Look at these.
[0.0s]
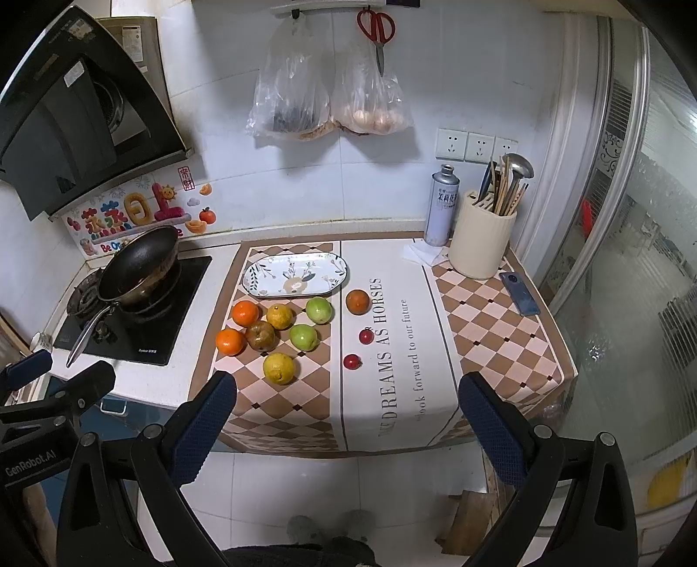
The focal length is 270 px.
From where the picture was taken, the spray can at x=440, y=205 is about 67 cm away.
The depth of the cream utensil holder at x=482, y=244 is 60 cm.
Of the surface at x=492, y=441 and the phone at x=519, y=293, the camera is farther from the phone at x=519, y=293.
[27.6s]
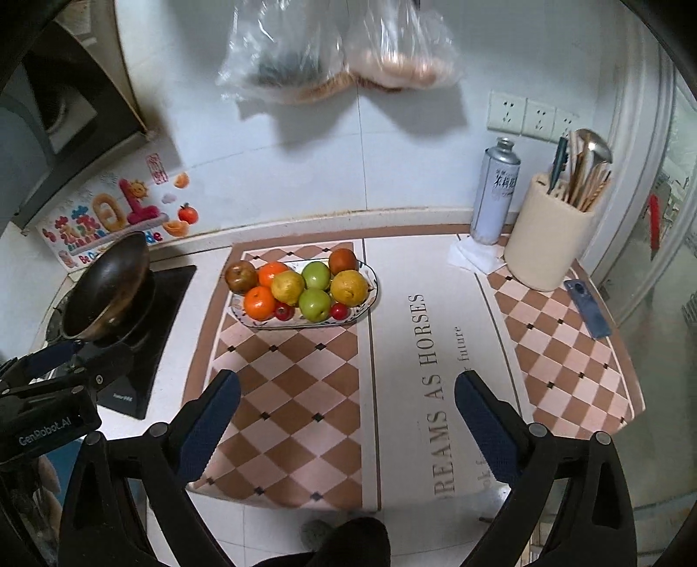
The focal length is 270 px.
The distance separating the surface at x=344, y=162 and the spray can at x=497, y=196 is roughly 32 cm.
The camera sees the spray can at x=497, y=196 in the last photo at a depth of 46 cm.
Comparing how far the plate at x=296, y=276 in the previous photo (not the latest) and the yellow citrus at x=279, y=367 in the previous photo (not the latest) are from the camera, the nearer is the yellow citrus.
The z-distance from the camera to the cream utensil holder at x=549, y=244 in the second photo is 38 cm.
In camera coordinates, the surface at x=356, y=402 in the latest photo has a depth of 37 cm.
